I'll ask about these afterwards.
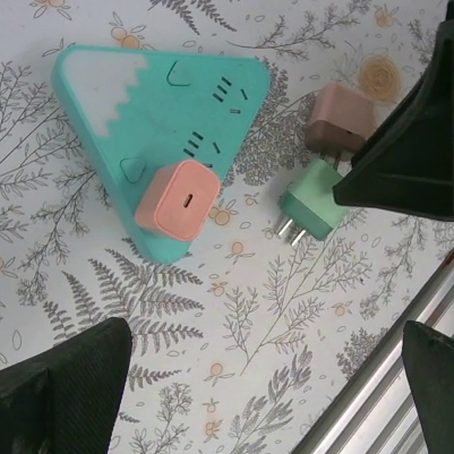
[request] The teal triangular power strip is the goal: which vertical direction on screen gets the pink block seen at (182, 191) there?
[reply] up
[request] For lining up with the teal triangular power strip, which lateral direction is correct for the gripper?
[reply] left
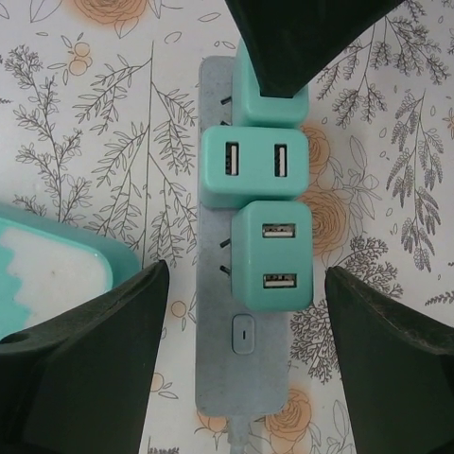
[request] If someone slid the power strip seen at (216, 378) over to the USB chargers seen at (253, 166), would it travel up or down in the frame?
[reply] up
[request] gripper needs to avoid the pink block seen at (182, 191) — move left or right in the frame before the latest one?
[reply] right
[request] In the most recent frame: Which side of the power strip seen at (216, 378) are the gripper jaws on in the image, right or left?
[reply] right
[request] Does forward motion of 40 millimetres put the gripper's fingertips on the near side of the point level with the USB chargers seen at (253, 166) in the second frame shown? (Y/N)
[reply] N
